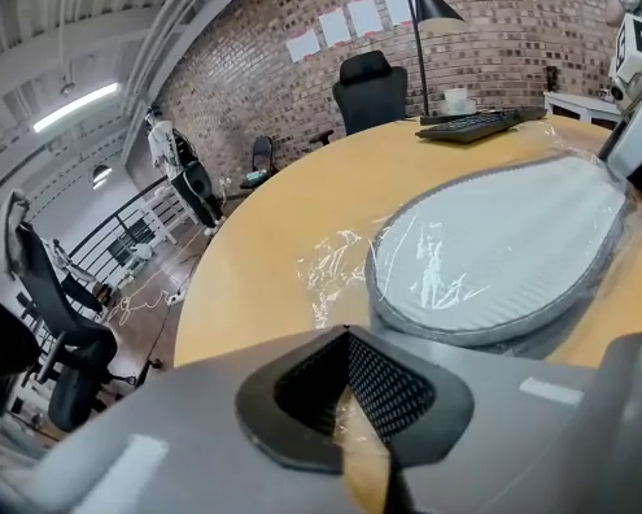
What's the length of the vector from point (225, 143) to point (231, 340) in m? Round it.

3.1 metres

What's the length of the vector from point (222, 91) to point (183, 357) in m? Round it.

2.9 metres

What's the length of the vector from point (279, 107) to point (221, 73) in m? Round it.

1.0 metres

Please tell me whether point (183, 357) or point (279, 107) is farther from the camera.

point (279, 107)

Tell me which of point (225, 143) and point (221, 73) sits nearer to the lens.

point (221, 73)

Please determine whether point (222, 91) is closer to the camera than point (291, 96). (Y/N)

N

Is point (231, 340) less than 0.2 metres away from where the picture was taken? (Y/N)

Y

